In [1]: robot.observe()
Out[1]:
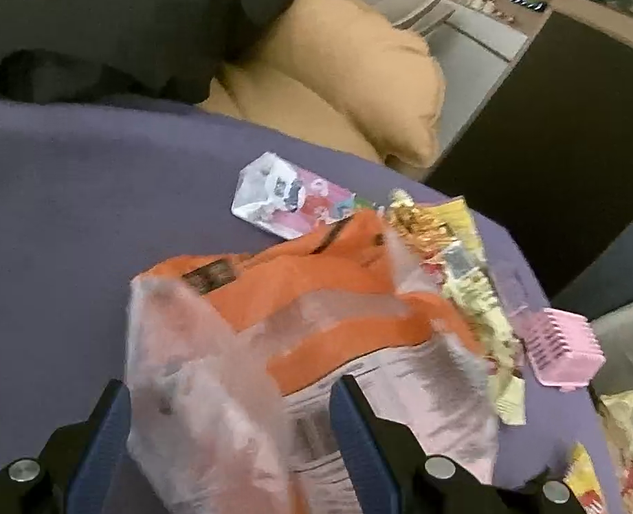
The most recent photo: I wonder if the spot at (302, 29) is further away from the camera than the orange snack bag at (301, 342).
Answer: Yes.
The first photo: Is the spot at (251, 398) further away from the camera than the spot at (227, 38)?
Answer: No.
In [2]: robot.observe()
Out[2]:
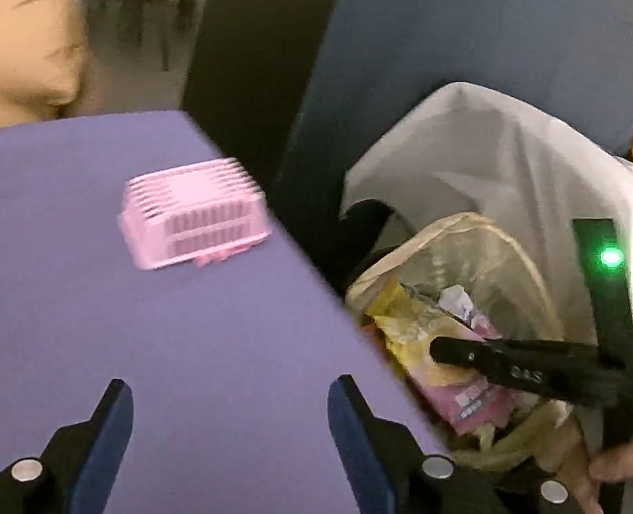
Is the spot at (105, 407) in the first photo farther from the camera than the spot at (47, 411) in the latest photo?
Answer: No.
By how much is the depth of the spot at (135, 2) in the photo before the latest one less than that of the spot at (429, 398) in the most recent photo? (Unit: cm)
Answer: 6.7 centimeters.
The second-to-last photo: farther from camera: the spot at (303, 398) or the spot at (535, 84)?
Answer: The spot at (535, 84).
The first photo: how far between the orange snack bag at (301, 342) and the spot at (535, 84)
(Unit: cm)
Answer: Approx. 73.0 centimeters.
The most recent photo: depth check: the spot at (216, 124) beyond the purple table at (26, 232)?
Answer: Yes.
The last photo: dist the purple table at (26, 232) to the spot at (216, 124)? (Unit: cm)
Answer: Approx. 46.8 centimeters.
